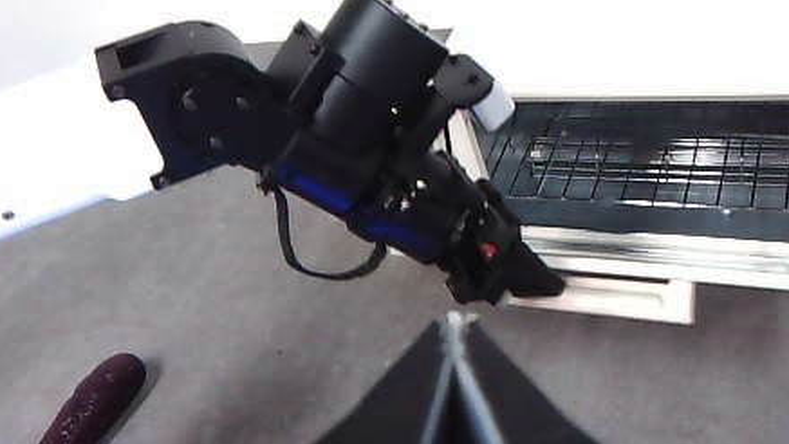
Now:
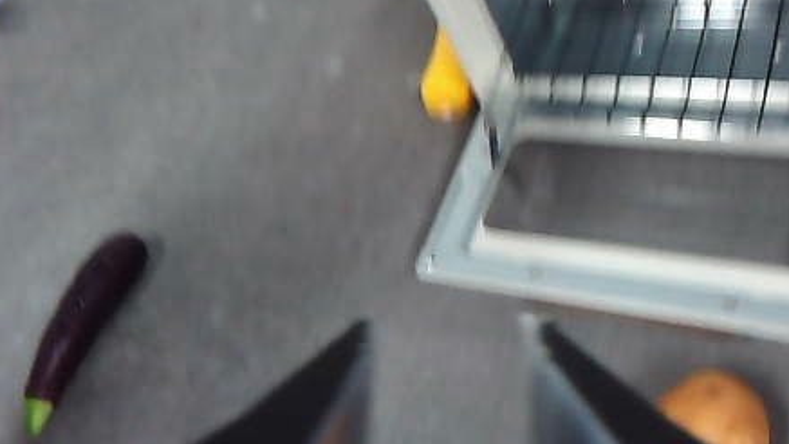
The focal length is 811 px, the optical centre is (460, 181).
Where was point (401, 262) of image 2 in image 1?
hidden
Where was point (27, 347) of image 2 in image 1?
out of view
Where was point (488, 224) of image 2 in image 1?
hidden
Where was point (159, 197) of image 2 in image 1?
[160, 325]
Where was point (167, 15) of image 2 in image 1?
hidden
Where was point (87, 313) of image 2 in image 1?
[83, 427]
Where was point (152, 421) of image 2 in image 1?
out of view
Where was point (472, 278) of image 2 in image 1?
hidden
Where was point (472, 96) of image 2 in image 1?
hidden
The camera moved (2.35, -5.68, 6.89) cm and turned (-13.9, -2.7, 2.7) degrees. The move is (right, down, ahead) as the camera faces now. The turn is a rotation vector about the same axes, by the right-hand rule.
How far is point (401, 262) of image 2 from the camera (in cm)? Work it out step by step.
In image 1: hidden, so can't triangulate
Depth by eye ≈ 60.9 cm
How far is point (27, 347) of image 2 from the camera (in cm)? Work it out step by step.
In image 1: out of view, so can't triangulate
Depth by eye ≈ 68.6 cm
